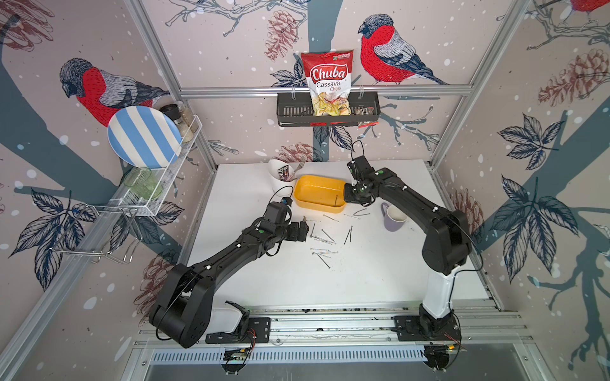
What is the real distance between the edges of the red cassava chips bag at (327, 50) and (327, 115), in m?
0.217
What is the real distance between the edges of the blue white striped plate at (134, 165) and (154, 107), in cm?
19.9
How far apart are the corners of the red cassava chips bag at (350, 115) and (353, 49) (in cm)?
22.3
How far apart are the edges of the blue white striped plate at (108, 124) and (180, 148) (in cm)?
19.4
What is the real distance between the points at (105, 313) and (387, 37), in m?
1.242
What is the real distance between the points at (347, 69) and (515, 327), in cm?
103.5
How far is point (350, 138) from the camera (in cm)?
119.4
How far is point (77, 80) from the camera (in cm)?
57.6
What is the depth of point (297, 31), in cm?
81.9
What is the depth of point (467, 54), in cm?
87.5
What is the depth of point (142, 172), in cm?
71.2
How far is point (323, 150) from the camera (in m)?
1.235
